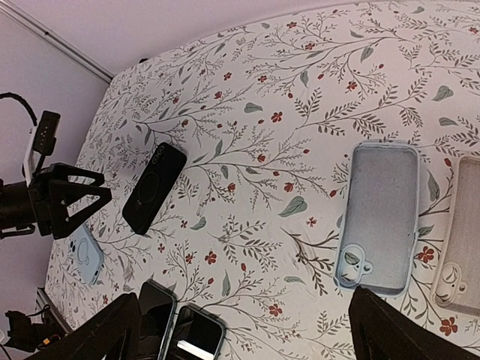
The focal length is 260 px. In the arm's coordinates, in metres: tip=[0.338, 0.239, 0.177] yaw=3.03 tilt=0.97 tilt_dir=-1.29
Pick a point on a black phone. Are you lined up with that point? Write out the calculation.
Black phone: at (157, 180)
Where the gripper would land if lowered vertically: (329, 291)
Error right in the picture ≈ -0.238 m
Error up in the picture ≈ 0.173 m
Picture right, in the arm's axes = (cos(yaw), sin(yaw)) = (cos(3.03), sin(3.03)) = (-0.994, 0.111)
Picture up, in the arm's axes = (-sin(yaw), cos(yaw)) = (-0.111, -0.994)
Move = error right · picture right + error up · picture up = -0.238 · (-0.994, 0.111) + 0.173 · (-0.111, -0.994) = (0.217, -0.198) m
New position = tip + move = (0.338, 0.239) + (0.217, -0.198) = (0.555, 0.041) m
Distance to move = √(0.217² + (-0.198)²) = 0.294 m
Lined up (within 0.02 m)? 0.294 ≥ 0.02, so no
